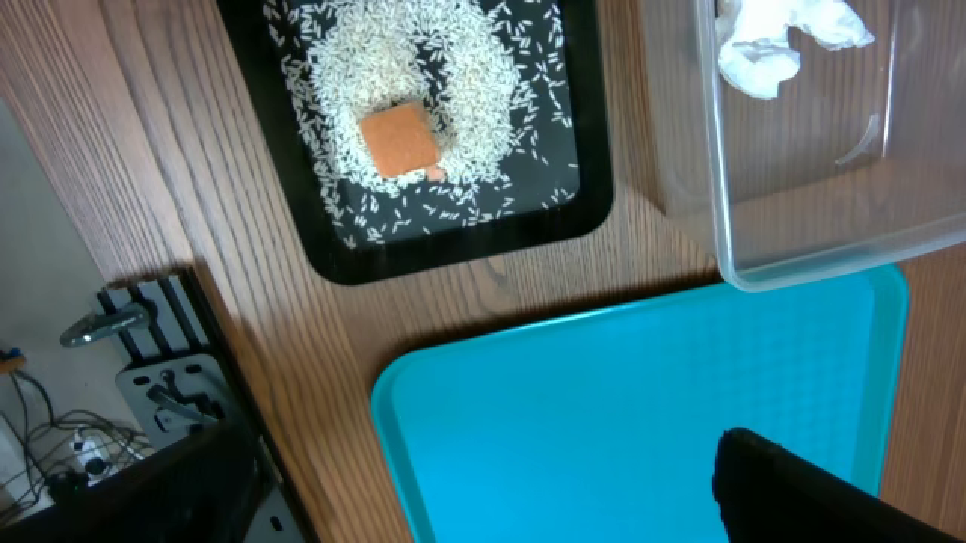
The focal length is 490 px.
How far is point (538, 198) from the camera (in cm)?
32.6
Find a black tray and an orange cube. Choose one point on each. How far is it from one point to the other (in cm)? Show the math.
Black tray: pixel (340, 258), depth: about 32.3 cm
Orange cube: pixel (399, 142), depth: about 28.1 cm
Difference across the image: about 8.0 cm
Depth difference = 32.3 - 28.1 = 4.2 cm
Straight-line distance = sqrt(difference across the image^2 + depth difference^2) = sqrt(8.0^2 + 4.2^2) = 9.0 cm
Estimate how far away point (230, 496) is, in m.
0.089
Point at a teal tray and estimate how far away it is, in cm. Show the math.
Location: (634, 408)
Edges: (394, 482), (896, 376)
Span in pixels = sqrt((896 - 394)^2 + (482 - 376)^2) = 513 px
Actual span: about 41.6 cm
Distance from the camera = focal length * actual span / span in pixels = 490 * 41.6 / 513 = 39.7 cm
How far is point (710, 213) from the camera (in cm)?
24.7
